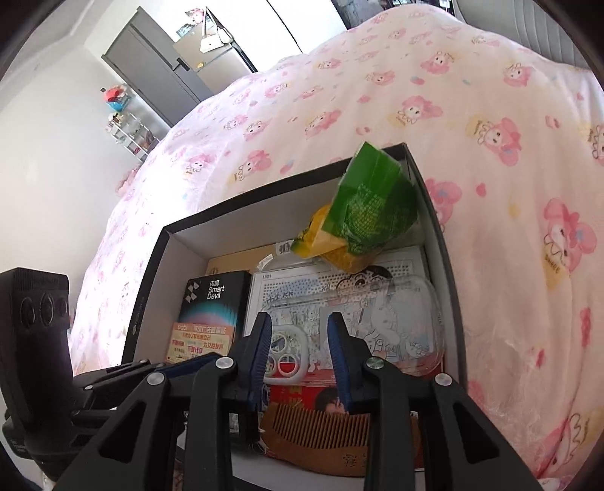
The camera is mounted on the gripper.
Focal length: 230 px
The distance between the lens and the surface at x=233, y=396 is 6.4 centimeters.
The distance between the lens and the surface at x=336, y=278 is 20.0 centimeters.
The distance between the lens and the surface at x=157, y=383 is 6.1 centimeters.
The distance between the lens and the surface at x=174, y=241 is 28.2 centimeters.
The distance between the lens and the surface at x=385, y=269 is 18.3 centimeters.
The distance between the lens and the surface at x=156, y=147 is 104.3 centimeters.
